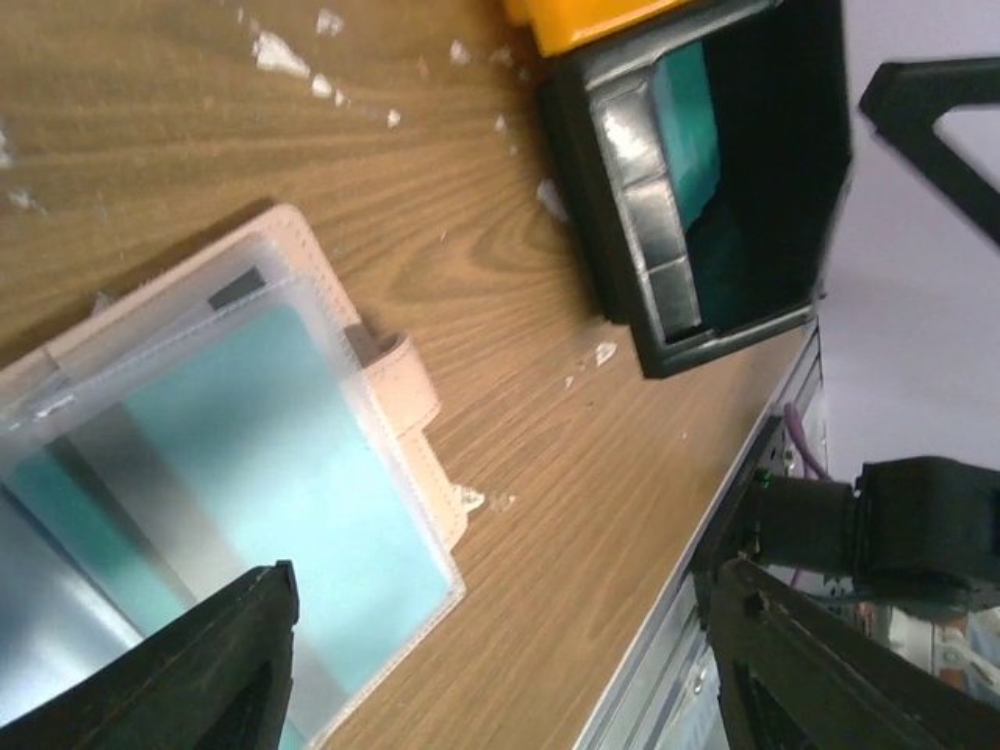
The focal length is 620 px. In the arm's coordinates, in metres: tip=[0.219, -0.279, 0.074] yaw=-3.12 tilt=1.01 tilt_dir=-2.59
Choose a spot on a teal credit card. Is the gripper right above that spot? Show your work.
Teal credit card: at (238, 461)
Where the gripper would land: (294, 548)
Offset right in the picture ~ -0.012 m
Offset up in the picture ~ 0.019 m
Picture right, in the arm's axes = (cos(yaw), sin(yaw)) = (cos(-3.12), sin(-3.12)) = (-1.000, -0.022)
Picture up, in the arm's axes = (-sin(yaw), cos(yaw)) = (0.022, -1.000)
Move = offset right * picture right + offset up * picture up = -0.012 * (-1.000, -0.022) + 0.019 * (0.022, -1.000) = (0.012, -0.019) m
Target = tip + move = (0.219, -0.279) + (0.012, -0.019) = (0.231, -0.298) m
Distance to move = sqrt(0.012**2 + (-0.019)**2) = 0.022 m
Lined up (within 0.02 m)? 0.022 >= 0.02, so no
